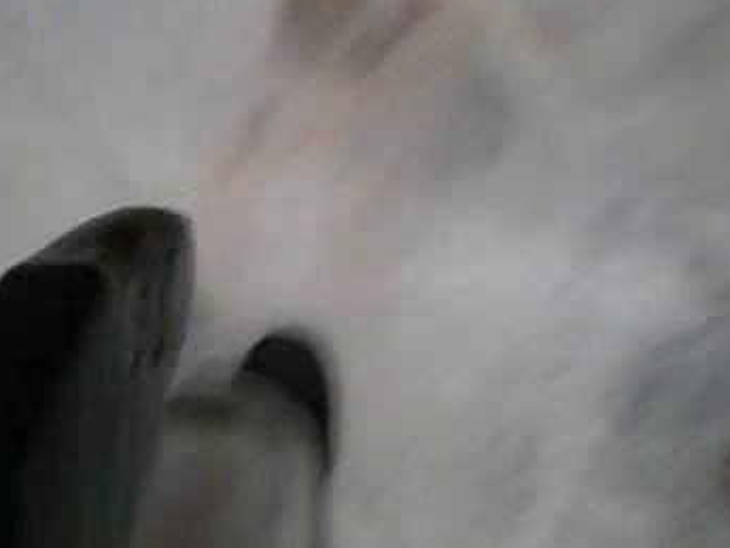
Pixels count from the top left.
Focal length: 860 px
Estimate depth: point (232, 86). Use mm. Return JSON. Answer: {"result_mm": 649}
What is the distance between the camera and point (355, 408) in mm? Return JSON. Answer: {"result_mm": 656}
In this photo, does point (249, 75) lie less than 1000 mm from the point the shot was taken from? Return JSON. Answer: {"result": true}
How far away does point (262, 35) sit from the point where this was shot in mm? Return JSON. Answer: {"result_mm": 649}
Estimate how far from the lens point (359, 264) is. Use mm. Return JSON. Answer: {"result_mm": 653}
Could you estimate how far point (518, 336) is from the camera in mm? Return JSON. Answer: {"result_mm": 656}
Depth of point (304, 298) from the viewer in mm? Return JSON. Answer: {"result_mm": 652}
